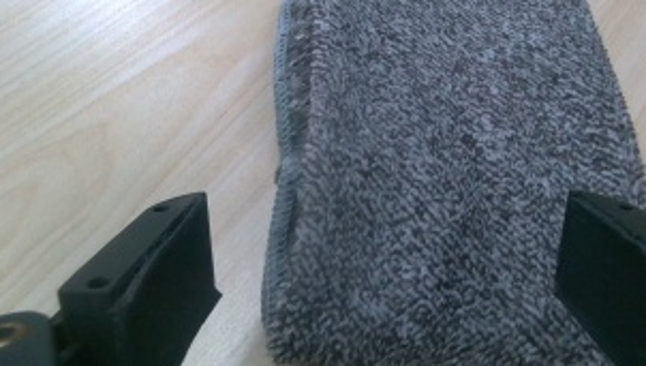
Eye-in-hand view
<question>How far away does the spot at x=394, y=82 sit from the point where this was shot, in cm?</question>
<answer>14.2</answer>
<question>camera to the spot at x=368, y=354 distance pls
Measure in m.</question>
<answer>0.113</answer>
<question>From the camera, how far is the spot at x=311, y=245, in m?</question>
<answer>0.113</answer>
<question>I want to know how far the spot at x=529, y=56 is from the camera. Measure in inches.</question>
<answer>5.8</answer>
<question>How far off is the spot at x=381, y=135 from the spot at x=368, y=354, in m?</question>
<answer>0.058</answer>
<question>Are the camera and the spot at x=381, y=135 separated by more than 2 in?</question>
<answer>yes</answer>
